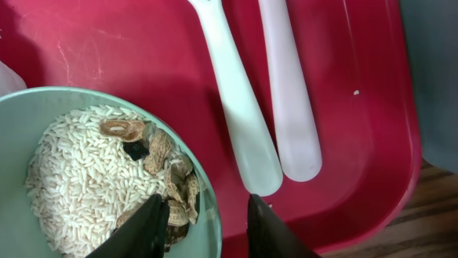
Please estimate how far the red tray at column 114, row 38 lies ahead of the gripper tips along its pointing axis.
=> About 6.7 cm.
For the next grasp on the red tray at column 114, row 38, shift left or shift right?
=> Left.
Sideways distance, fingertips to the pale mint bowl at column 3, row 180?
=> 10.2 cm left.
what is distance of the pale mint bowl at column 3, row 180 to the camera
=> About 12.7 cm.
Find how much the red tray at column 114, row 38 is above or below the end effector axis, per the wrist camera.
=> 5.1 cm up.
